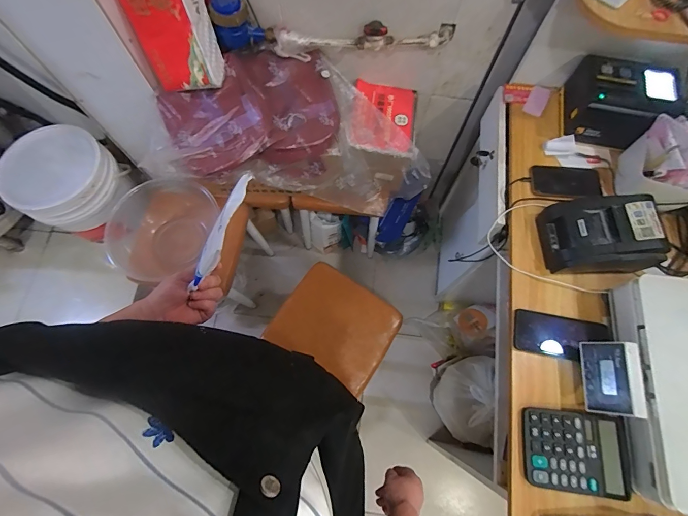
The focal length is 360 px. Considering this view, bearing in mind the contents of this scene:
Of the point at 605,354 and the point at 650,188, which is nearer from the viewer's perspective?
the point at 605,354

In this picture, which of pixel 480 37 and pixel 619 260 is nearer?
pixel 619 260

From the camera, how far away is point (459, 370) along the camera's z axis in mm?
1179

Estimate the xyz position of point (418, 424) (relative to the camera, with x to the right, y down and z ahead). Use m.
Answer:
(0.269, 0.604, 1.304)

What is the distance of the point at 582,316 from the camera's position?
66.7 centimetres

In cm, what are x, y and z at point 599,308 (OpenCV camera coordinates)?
(47.9, 9.4, 67.4)

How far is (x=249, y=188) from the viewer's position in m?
1.05

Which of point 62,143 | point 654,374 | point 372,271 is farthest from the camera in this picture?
point 372,271

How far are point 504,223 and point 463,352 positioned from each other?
0.66 m

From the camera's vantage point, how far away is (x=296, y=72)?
894mm

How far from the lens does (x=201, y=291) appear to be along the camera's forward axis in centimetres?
49.7

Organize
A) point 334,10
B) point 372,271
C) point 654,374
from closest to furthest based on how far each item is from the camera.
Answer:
point 654,374
point 334,10
point 372,271

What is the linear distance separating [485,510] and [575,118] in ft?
3.99

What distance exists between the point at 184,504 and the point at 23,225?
1644mm

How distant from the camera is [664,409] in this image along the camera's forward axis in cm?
53.8

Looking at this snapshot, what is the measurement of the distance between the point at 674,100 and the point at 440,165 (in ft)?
2.28

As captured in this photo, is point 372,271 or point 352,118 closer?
point 352,118

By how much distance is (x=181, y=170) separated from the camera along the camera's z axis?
2.680 feet

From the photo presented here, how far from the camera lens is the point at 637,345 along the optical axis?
57.6 centimetres

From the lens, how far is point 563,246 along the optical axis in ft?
2.18

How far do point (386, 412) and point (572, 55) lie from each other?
1.20 metres

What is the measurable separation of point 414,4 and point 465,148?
1.820 ft

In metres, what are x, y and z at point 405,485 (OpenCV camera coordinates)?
(0.096, 0.353, 0.559)
